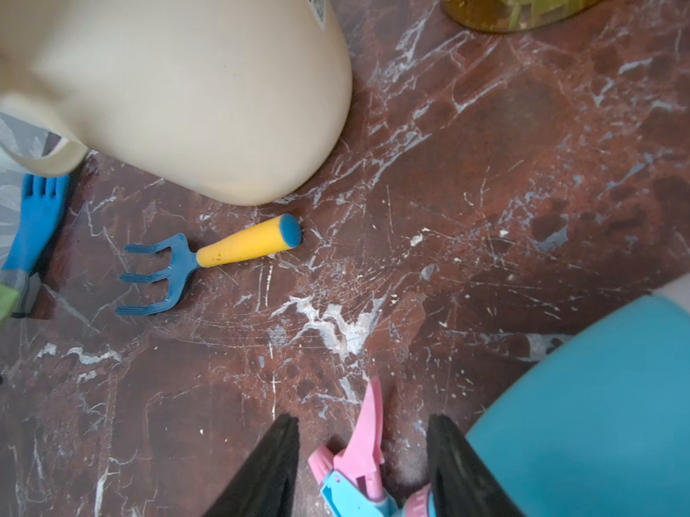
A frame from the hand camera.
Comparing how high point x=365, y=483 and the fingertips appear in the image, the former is lower.
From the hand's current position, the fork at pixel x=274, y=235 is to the left.
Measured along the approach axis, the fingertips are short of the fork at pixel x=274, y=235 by 14.0 cm.
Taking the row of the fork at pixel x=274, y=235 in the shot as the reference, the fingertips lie below it.
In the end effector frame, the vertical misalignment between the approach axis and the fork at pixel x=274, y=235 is 0.6 cm up.
